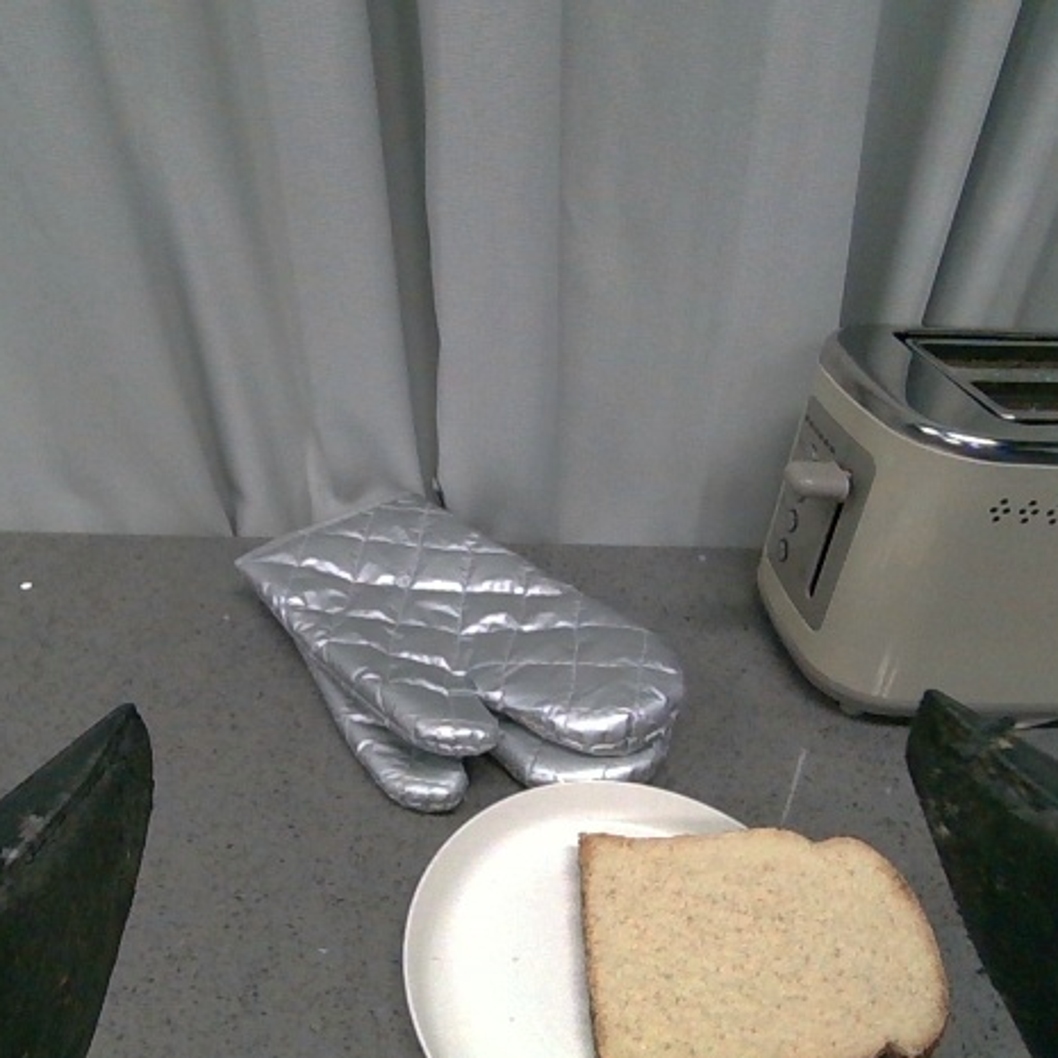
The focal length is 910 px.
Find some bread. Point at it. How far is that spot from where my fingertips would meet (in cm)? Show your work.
Where the fingertips would meet: at (525, 724), depth ≈ 10.2 cm
Bread: at (756, 956), depth ≈ 36.9 cm
Ahead = object depth - fingertip depth = 36.9 - 10.2 = 26.7 cm
Right of the fingertips ≈ 12.2 cm
Down from the fingertips ≈ 14.4 cm
Straight-line distance = √(ahead² + right² + down²) = √(26.7² + 12.2² + 14.4²) = 32.7 cm
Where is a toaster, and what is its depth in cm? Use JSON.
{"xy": [963, 544], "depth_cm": 44.2}
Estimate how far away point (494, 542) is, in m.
0.606
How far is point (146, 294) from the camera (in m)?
0.577
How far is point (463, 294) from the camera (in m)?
0.559
